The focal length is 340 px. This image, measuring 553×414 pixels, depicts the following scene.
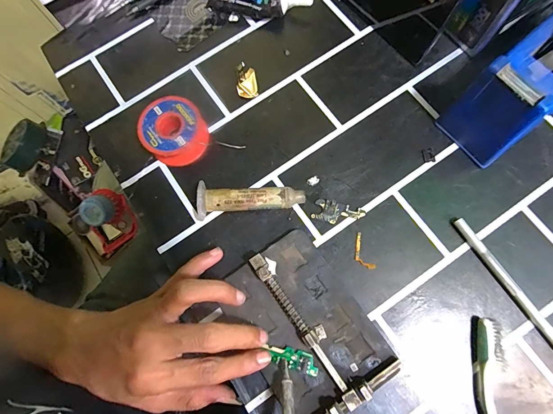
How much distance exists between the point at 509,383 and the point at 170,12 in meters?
0.440

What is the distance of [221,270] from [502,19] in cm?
30.5

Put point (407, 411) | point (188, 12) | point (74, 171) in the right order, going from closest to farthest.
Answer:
point (407, 411) < point (188, 12) < point (74, 171)

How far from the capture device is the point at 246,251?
0.280 metres

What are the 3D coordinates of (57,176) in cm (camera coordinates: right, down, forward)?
(-64.8, -9.0, 99.5)

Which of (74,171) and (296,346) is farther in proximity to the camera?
(74,171)

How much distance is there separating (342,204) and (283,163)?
0.063 m

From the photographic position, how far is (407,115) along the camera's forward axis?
12.00 inches

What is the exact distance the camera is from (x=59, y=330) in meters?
0.269

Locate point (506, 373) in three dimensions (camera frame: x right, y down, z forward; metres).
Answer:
(0.167, 0.121, 0.243)

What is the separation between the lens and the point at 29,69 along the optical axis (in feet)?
3.026

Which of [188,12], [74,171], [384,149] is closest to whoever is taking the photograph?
[384,149]

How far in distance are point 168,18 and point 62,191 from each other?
861mm

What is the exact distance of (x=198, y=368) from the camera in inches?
8.97

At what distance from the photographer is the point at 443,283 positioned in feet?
0.871

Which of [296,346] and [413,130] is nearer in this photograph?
[296,346]

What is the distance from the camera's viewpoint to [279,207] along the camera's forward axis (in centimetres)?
27.7

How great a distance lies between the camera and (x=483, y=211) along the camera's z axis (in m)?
0.279

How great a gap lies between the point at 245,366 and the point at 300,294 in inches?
2.58

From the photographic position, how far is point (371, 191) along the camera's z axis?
0.287 meters

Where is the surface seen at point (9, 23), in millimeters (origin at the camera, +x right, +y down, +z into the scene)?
(-641, -441, 808)

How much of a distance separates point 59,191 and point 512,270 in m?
1.118

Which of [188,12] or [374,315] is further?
[188,12]
